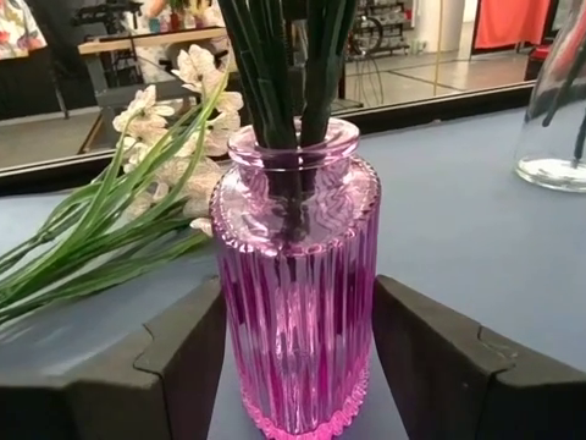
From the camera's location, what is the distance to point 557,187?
0.244m

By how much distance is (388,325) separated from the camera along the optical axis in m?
0.094

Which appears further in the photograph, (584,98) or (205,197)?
(584,98)

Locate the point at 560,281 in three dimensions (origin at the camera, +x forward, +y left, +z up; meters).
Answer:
(0.171, -0.111, -0.026)

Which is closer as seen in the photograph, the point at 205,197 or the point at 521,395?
the point at 521,395

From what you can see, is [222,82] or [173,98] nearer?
[222,82]

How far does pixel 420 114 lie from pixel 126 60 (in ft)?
8.537

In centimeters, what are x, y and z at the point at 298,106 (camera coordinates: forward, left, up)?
(8.5, -0.1, 2.4)

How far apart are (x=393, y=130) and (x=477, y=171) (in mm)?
107

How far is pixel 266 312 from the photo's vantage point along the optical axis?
0.092m

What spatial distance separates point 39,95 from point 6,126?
0.486 meters

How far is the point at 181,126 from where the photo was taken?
0.224 m

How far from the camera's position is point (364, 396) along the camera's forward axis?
0.415 feet

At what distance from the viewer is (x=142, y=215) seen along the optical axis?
0.643ft

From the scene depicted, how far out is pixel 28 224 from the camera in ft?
0.779

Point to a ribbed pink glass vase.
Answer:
[294, 304]

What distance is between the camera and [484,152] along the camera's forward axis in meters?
0.304

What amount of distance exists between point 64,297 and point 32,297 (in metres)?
0.014
